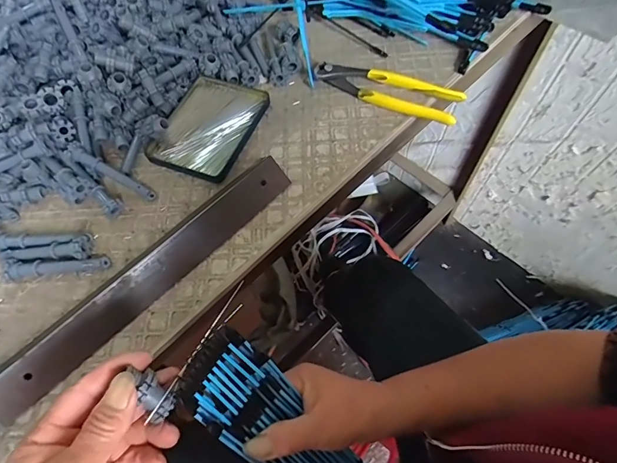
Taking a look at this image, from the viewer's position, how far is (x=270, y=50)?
0.489m

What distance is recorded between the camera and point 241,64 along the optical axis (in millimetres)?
470

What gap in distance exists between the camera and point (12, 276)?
1.150 feet

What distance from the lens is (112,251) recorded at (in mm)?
371

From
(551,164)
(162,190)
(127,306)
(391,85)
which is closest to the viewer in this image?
(127,306)

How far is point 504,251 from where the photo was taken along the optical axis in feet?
3.873

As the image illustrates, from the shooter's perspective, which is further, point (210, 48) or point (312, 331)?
point (312, 331)

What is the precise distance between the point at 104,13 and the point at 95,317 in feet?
1.151

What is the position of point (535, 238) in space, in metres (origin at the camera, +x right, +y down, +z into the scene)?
(0.592, 0.018, 1.050)

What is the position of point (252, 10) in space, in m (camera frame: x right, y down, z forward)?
(-0.078, -0.305, 0.537)

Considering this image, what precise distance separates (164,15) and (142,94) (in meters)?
0.118

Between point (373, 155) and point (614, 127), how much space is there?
1.886 feet

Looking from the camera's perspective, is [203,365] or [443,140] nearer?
[203,365]

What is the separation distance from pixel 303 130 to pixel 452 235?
36.98 inches

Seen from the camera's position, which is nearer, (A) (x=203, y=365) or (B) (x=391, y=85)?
(A) (x=203, y=365)

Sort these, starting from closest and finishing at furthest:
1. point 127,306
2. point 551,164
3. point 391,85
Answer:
1. point 127,306
2. point 391,85
3. point 551,164

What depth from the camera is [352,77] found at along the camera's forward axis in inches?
18.32

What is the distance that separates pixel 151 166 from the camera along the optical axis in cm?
42.3

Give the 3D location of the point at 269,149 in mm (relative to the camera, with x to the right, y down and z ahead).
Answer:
(-43, -89, 423)

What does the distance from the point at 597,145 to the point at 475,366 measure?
0.661 meters

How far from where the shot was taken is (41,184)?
0.397 m

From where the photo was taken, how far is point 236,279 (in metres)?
0.352

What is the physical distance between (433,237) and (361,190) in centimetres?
27.7
